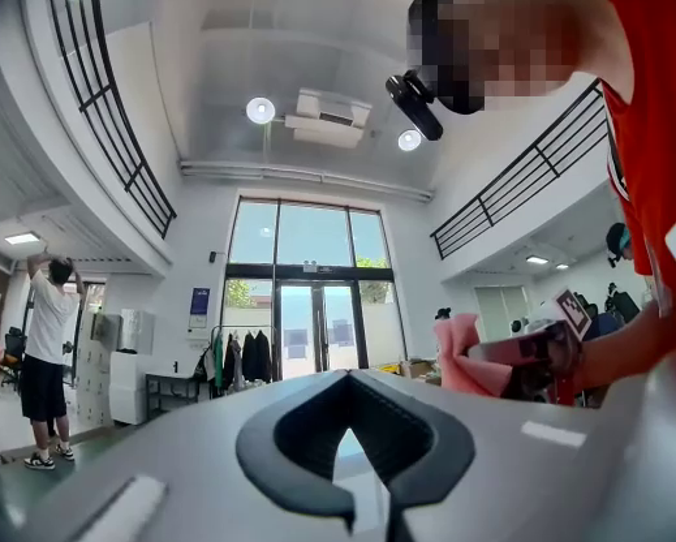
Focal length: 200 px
From this vantage point, how far off is the spot at (x=259, y=289)?
11.8 feet
Could you tell me how far apart the spot at (x=259, y=289) and the spot at (x=192, y=214) really are?
7.1 feet
which one closer to camera, the spot at (x=413, y=241) or the spot at (x=395, y=331)?
the spot at (x=395, y=331)
From the camera, how far is the spot at (x=377, y=172)?
16.4 feet
Which one is deeper in the image, the spot at (x=192, y=214) or the spot at (x=421, y=272)?
the spot at (x=421, y=272)
The spot at (x=306, y=295) is how far from the camera?
12.6 feet
